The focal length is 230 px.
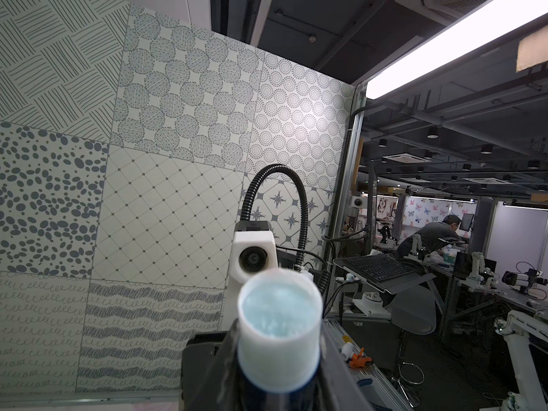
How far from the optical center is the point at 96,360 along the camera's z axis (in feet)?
2.146

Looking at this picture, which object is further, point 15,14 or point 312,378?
point 15,14

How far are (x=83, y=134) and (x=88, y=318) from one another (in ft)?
1.510

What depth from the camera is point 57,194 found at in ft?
1.964

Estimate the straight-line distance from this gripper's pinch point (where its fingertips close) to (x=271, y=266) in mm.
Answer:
79

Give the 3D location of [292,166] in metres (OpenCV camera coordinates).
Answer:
(0.061, -0.120, 0.744)

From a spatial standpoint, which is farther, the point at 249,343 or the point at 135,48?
the point at 135,48

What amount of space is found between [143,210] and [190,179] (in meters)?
0.148

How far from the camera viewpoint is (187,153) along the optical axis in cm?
65.9

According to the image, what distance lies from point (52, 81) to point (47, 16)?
0.476ft

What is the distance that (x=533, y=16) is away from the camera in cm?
33.2

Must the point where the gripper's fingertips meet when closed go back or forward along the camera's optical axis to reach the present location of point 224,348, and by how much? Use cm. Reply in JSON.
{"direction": "back", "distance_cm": 1.8}

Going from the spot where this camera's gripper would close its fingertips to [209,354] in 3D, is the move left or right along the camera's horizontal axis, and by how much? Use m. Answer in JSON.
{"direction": "left", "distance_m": 0.047}

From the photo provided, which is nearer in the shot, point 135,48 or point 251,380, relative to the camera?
point 251,380

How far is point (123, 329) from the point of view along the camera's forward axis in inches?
26.03

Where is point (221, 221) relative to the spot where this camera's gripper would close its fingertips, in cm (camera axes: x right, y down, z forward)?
(-16.0, -0.6, 60.3)

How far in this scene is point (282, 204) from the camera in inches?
29.45

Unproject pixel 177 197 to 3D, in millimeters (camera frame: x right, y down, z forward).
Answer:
(-274, -23, 662)

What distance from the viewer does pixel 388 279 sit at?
2.342 feet

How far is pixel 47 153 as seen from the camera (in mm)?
587

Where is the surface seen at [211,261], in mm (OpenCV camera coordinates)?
(-187, 155, 700)

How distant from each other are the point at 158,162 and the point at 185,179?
3.32 inches

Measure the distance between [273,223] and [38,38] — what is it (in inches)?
29.39

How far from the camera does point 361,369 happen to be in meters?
0.849

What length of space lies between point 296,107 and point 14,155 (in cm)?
74.9
